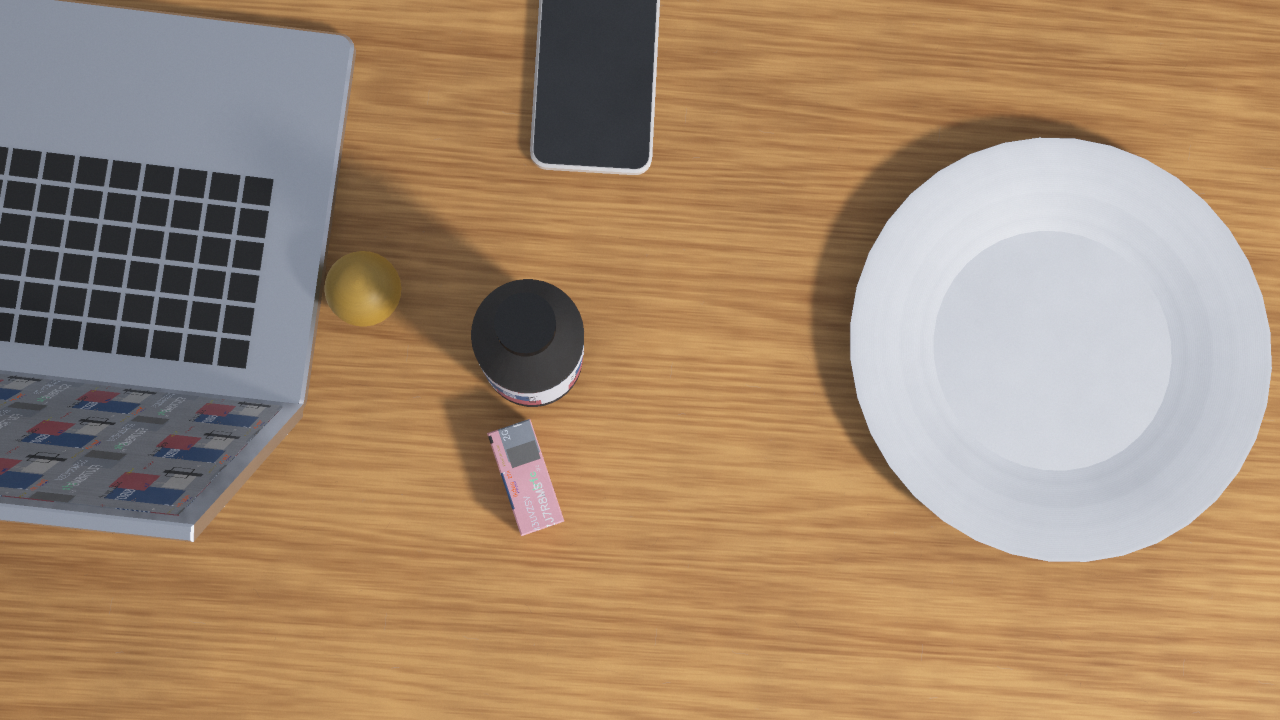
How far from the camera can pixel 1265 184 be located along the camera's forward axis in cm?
84.2

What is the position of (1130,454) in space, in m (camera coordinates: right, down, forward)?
(0.288, 0.055, 0.813)

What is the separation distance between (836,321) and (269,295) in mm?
330

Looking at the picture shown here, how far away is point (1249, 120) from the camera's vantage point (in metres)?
0.847

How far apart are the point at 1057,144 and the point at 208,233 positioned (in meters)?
0.498

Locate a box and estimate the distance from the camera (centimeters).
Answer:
[525, 477], 77.3 centimeters

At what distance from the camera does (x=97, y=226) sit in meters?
0.792

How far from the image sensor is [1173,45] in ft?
2.790

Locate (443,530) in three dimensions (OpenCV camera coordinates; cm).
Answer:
(-11.3, 9.8, 79.3)

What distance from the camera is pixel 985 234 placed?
2.701 ft

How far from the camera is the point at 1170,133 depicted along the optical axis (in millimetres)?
843

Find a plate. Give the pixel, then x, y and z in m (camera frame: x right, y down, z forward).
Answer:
(1060, 349), at (0.249, -0.006, 0.820)

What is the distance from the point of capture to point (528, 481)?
2.537 ft

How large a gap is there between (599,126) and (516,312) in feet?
0.619

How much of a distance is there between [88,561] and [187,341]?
136 mm

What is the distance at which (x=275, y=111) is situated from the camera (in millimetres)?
806
